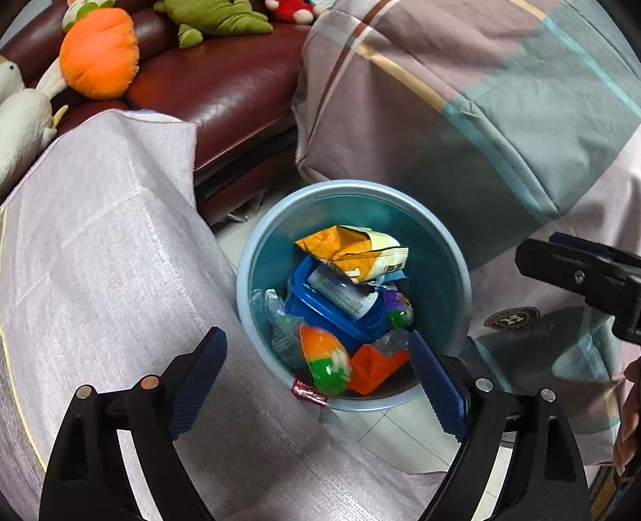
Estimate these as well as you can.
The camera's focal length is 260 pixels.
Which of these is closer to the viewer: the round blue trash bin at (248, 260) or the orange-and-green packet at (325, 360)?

the orange-and-green packet

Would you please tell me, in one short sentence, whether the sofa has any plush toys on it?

Yes, there are plush toys on the sofa.

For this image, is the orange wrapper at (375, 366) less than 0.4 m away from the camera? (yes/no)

yes

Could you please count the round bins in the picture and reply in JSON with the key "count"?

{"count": 1}

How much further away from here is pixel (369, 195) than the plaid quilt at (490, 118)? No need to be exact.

0.11 m

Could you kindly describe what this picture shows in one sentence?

Two black gripper arms reach in around a round blue bin holding wrappers and plastic items, with a plaid quilt, a grey cloth and a dark red sofa with plush toys around it.

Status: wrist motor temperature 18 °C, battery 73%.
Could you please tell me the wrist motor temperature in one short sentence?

The wrist motor temperature is 18 °C.

